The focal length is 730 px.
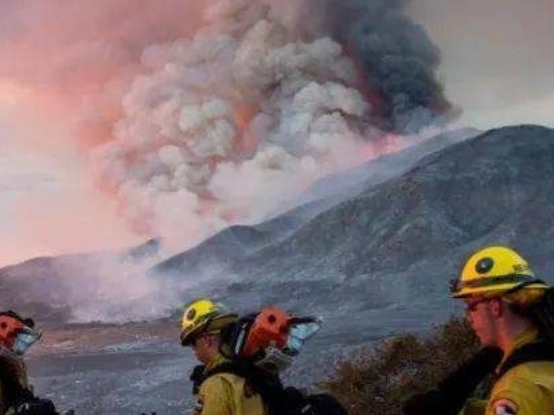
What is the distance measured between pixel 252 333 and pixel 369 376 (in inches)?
428

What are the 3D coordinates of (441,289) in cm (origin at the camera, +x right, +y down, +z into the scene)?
(1354, 706, 6299)

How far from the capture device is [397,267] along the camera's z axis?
7603 cm

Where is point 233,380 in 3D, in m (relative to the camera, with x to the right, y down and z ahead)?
(-0.25, 0.95, 3.92)

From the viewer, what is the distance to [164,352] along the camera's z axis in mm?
50129

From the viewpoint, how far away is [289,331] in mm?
4168

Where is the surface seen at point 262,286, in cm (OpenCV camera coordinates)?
(-172, 845, 7636)

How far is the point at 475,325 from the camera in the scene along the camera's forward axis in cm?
304

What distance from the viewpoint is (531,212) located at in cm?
8327

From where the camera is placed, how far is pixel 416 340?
14.5 meters

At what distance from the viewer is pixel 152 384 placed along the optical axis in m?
36.3

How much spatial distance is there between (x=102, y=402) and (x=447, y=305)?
29483mm

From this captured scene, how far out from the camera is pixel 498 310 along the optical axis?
9.92 ft

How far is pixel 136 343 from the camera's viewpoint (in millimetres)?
57426
